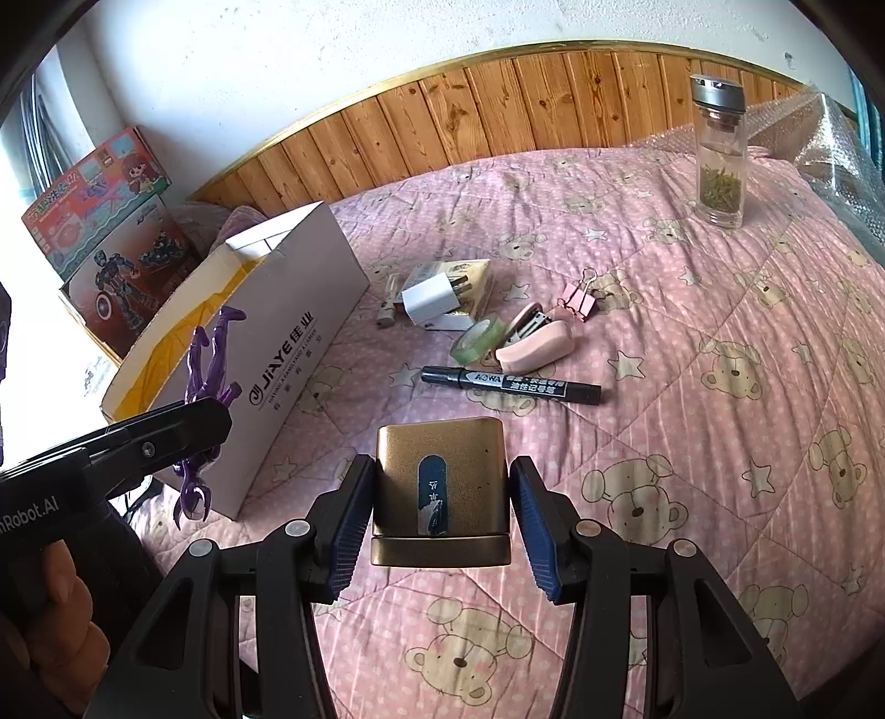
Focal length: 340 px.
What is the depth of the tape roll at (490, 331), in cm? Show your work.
True size ≈ 4.6 cm
Opposite edges: (455, 359), (502, 321)
Size in the image = √((502 − 455)² + (359 − 321)²) = 60 px
Depth = focal length × true size ÷ size in the image = 340 × 4.6 ÷ 60 = 26.1 cm
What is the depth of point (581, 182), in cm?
41.8
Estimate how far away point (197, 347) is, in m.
0.15
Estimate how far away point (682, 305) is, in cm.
23.1
